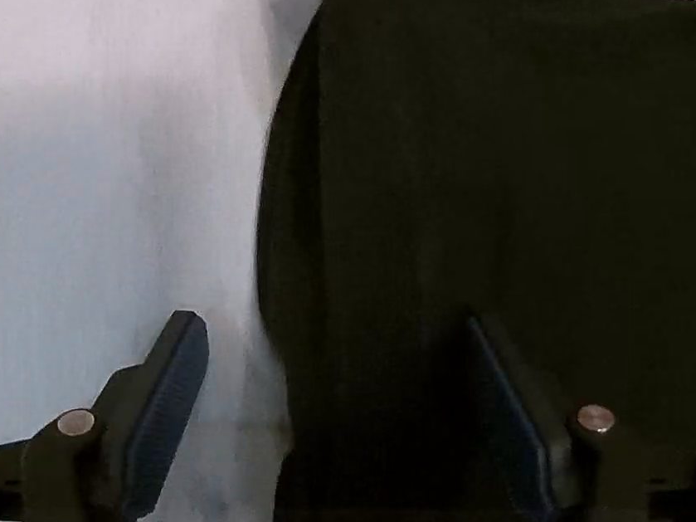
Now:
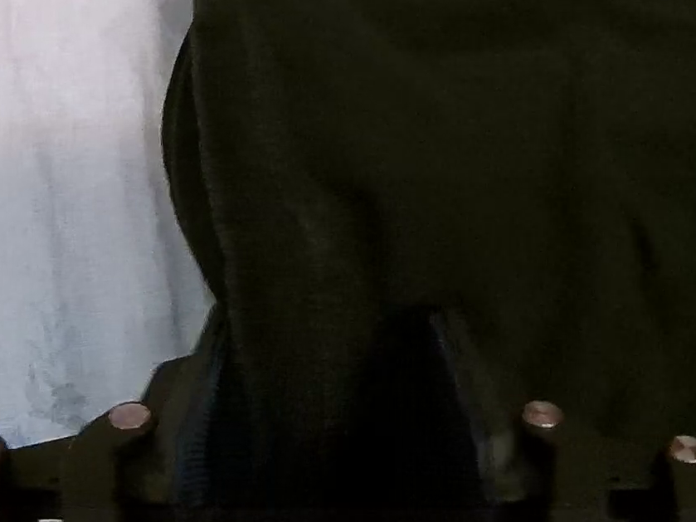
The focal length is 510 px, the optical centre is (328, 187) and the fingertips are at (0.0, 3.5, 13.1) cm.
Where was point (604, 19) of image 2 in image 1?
[682, 67]
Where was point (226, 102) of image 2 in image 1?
[346, 116]
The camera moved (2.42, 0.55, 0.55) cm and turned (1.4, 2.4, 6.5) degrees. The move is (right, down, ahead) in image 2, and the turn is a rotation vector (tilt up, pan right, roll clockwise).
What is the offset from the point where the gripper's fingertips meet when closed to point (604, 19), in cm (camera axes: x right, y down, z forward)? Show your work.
Same point in image 1: (682, 67)
Lens distortion: too large to triangulate
Estimated depth ≈ 17.0 cm
Right of the camera ≈ 10.7 cm
Down from the camera ≈ -6.5 cm
From the fingertips = (right, down, depth) - fingertips = (10.7, -6.5, 17.0) - (0.0, 3.5, 13.1) = (10.7, -10.0, 3.9) cm
Would closing now pinch that exact spot? no
